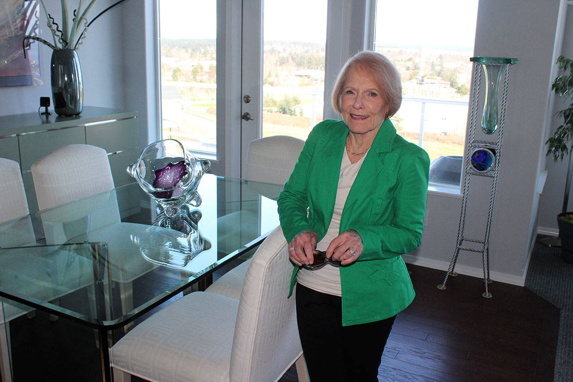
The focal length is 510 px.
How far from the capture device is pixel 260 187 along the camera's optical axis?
2883mm

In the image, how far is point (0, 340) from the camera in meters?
1.99

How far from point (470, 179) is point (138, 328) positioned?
2.43 m

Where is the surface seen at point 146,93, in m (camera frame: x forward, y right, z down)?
(4.50, -1.23, -0.85)

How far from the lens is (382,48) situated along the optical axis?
3609 mm

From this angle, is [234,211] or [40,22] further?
[40,22]

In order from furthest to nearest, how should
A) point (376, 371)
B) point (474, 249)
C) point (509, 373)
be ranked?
1. point (474, 249)
2. point (509, 373)
3. point (376, 371)

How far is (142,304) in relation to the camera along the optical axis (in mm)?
1529

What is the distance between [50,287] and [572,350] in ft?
8.11

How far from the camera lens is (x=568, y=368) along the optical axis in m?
2.45

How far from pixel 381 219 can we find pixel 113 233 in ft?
3.76

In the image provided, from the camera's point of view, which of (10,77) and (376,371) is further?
(10,77)

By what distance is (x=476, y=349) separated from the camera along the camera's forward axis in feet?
8.61

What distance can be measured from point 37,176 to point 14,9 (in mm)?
1806

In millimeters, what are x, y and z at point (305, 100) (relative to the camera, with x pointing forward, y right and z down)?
(3982, 147, -704)

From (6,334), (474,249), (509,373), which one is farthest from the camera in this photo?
(474,249)

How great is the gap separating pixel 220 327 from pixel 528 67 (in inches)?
98.2

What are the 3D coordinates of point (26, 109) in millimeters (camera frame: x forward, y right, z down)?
(3783, -1913, -597)

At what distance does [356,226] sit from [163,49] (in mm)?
3475

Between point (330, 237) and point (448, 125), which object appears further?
point (448, 125)

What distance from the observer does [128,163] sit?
408 cm

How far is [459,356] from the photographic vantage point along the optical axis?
2557 millimetres

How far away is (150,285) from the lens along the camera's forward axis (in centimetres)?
167
